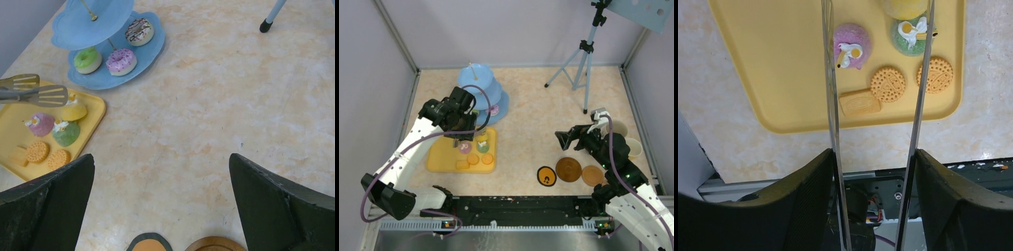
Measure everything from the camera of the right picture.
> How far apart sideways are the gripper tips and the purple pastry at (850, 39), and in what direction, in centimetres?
It's 2.9 cm to the left.
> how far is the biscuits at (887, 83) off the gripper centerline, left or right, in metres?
Should be 0.018 m to the right.
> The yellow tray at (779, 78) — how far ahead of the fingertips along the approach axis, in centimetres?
Around 18.0 cm forward.
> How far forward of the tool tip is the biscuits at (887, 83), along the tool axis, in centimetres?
Estimated 15.9 cm.
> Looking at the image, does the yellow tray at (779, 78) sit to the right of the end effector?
no
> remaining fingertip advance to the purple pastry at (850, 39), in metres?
Roughly 0.169 m ahead of the tips.
